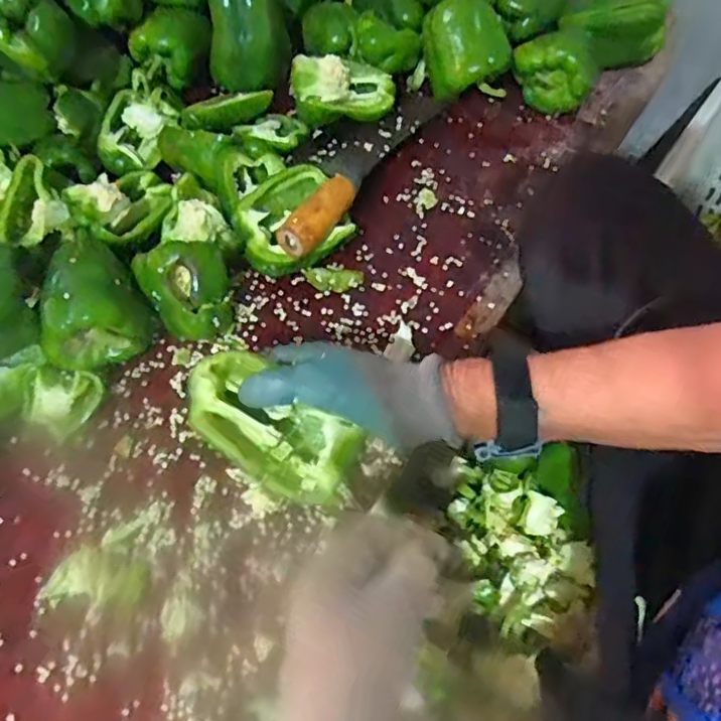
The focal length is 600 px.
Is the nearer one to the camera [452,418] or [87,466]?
[452,418]

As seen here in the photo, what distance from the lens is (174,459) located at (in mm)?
451

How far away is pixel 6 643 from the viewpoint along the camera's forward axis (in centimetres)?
39.8

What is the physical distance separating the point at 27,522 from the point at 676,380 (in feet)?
1.43

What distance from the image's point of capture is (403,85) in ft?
1.99

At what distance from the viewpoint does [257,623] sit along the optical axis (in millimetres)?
399

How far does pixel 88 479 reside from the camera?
1.474ft

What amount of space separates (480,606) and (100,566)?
29.3 cm

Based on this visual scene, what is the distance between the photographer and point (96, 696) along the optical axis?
15.07 inches

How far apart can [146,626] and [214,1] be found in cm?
54.2

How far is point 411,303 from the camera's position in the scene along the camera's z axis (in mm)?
515

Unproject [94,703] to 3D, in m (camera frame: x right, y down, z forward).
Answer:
(-0.168, 0.216, 0.381)

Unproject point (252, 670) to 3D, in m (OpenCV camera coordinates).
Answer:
(-0.070, 0.200, 0.389)

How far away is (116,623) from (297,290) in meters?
0.29

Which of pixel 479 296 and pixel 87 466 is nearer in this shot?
pixel 87 466

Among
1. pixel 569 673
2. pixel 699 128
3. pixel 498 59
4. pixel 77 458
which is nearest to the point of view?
pixel 569 673

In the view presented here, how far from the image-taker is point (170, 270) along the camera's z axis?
470 millimetres

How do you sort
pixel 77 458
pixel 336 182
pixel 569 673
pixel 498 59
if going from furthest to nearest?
pixel 498 59, pixel 336 182, pixel 77 458, pixel 569 673

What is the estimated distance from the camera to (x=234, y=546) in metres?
0.42

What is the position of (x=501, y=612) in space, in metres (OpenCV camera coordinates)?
(0.116, 0.206, 0.493)

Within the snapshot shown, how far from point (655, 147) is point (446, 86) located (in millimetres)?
436

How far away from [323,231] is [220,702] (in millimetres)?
339

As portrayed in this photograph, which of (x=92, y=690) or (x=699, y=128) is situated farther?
(x=699, y=128)
